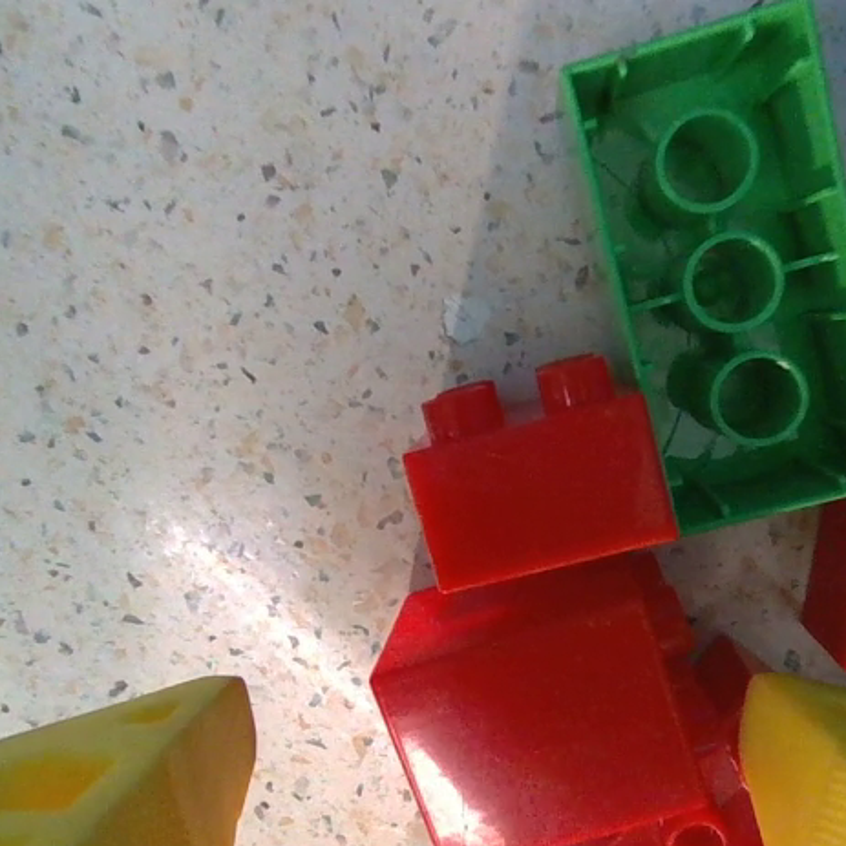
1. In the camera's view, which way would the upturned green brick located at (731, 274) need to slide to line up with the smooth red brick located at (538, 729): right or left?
left
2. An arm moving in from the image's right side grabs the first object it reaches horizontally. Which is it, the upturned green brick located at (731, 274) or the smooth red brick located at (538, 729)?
the upturned green brick
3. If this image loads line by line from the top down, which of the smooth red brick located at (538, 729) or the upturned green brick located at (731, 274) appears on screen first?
the upturned green brick
